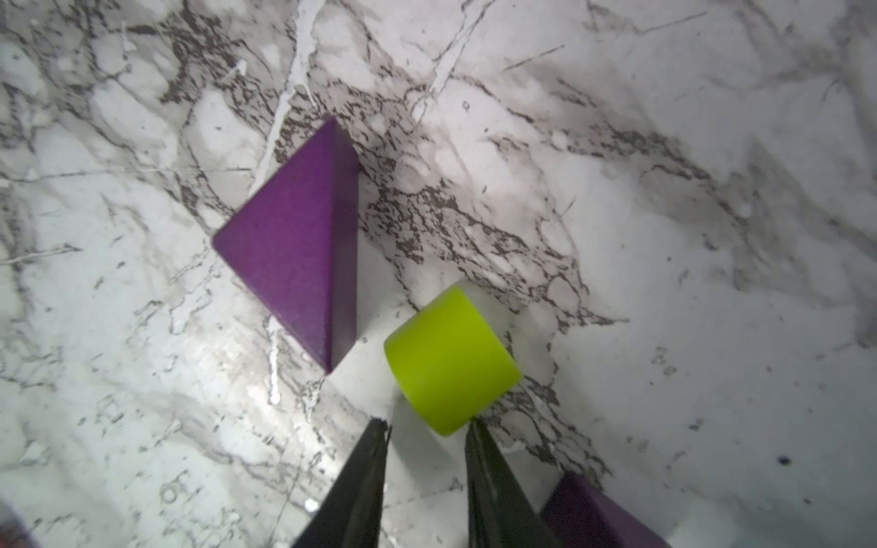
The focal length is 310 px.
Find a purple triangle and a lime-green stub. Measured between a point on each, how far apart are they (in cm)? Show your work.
Purple triangle: pixel (287, 242), depth ≈ 7.3 cm
Lime-green stub: pixel (452, 364), depth ≈ 8.3 cm
Difference in the image plane ≈ 5.0 cm
Depth difference = 8.3 - 7.3 = 1.0 cm
Total distance = √(difference in the image plane² + depth difference²) = √(5.0² + 1.0²) = 5.1 cm
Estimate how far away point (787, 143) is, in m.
0.102
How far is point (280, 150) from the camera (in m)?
0.102
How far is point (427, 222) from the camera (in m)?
0.102
